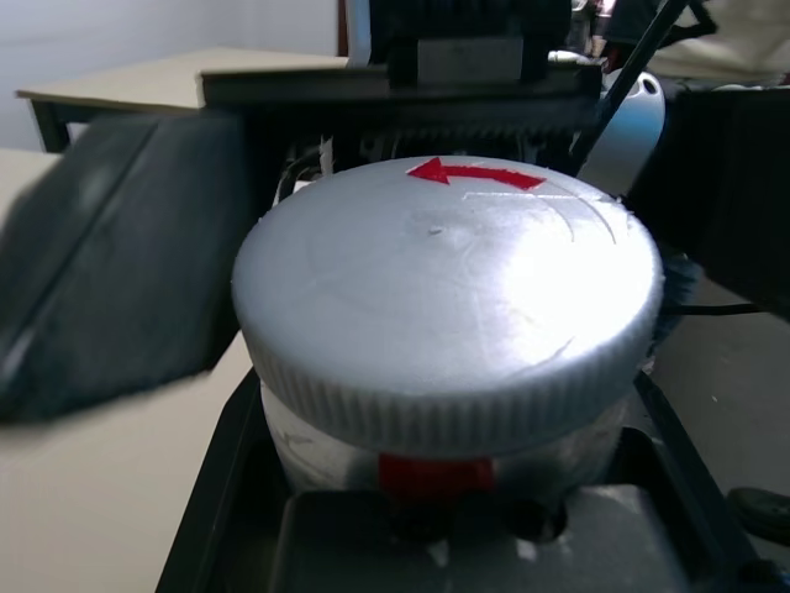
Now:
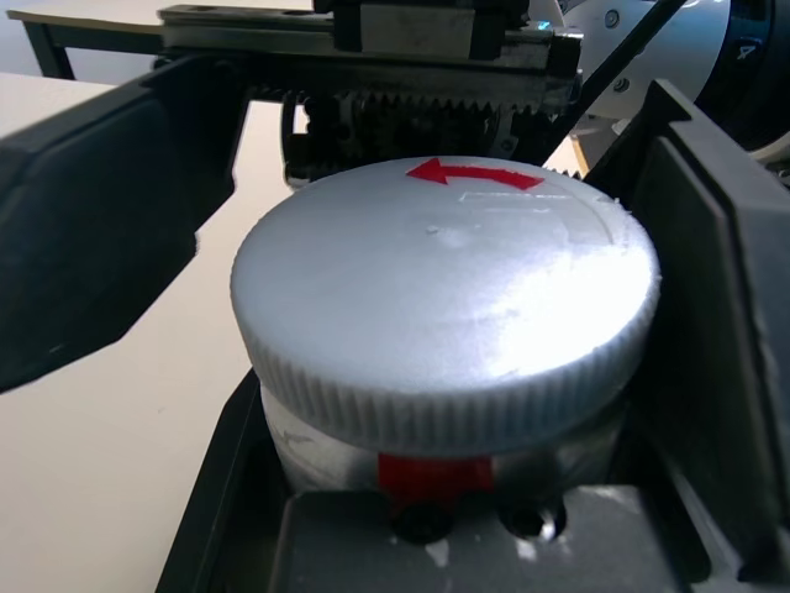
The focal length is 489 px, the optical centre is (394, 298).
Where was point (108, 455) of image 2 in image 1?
[87, 513]
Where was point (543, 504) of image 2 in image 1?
on the gripper
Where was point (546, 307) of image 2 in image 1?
moved
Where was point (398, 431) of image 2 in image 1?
on the gripper
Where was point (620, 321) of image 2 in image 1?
on the gripper
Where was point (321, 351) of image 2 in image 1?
moved
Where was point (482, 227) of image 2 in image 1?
moved
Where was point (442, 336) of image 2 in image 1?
moved
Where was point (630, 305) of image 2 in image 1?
on the gripper
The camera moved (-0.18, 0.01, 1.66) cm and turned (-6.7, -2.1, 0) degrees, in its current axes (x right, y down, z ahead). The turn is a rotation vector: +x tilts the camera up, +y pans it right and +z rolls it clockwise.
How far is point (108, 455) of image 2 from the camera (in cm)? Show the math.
Match in image 1: (87, 513)
Lens distortion: small
Without the rotation = (87, 513) rotated by (6.7, 2.1, 0) degrees = (124, 444)
Disparity in x = 124 - 108 = 16 px
Pixels from centre = 124 - 394 = -270 px
Depth = (focal length * move right - pixels from centre * move ahead) / disparity = (489 * (-0.18) - (-270) * 1.66) / 16 = (-88.02 - (-448.2)) / 16 = 360.18 / 16 = 22.5 cm
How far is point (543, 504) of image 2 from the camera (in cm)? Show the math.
Match in image 1: it moves with the camera, so can't triangulate
Depth: about 7.2 cm
